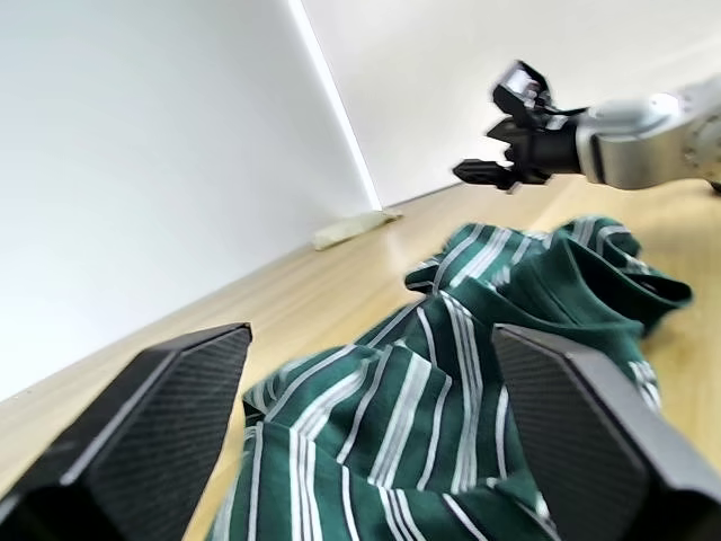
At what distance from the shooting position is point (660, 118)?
0.852 feet

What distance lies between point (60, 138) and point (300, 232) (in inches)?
18.82

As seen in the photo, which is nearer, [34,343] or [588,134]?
[588,134]

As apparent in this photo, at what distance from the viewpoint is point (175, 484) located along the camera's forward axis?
0.210ft

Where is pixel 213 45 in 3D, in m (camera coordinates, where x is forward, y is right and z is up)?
(0.726, -0.321, 0.523)

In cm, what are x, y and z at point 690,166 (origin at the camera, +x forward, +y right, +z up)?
(26.2, 25.3, 9.7)

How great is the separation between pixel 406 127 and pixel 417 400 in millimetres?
916

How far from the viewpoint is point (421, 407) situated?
191 mm

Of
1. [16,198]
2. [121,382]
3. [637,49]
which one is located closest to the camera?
[121,382]

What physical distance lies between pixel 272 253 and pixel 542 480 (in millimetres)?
812

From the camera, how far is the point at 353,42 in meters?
0.908

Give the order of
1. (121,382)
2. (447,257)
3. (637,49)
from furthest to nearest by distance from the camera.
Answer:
(637,49), (447,257), (121,382)

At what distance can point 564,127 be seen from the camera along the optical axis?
32.5cm

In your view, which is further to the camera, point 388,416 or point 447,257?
point 447,257

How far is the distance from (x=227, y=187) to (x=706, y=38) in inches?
38.42

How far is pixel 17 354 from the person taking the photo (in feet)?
1.671

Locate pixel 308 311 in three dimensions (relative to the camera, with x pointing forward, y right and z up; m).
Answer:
(0.452, -0.075, -0.027)

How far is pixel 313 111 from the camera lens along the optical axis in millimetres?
898

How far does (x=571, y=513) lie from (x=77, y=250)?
2.367 feet

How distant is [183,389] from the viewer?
0.223 feet

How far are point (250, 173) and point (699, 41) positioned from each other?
92.4cm

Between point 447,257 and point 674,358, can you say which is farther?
point 447,257

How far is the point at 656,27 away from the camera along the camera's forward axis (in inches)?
25.01
